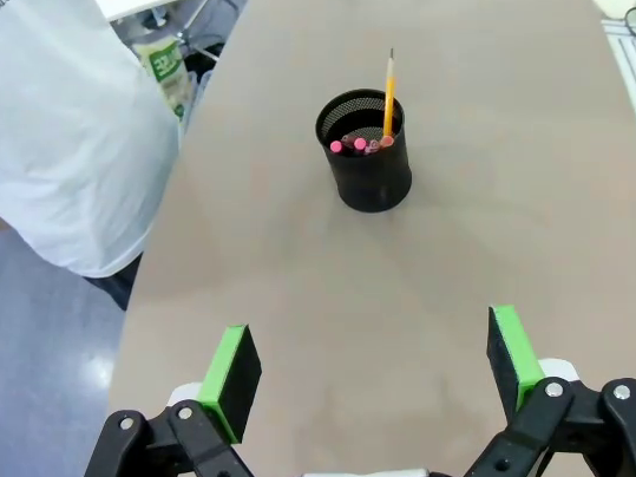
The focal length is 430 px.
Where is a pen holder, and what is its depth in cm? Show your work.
Position in the image: (372, 181)
Opposite edges: (356, 90), (371, 212)
Apparent size = √((371 − 356)² + (212 − 90)²) = 123 px
Actual size ≈ 12.5 cm
Distance = focal length × actual size / apparent size = 430 × 12.5 / 123 = 43.7 cm
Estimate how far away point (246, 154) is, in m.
0.521
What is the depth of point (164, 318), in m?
0.428
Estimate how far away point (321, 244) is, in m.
0.443
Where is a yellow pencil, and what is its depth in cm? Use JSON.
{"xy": [388, 98], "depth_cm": 38.7}
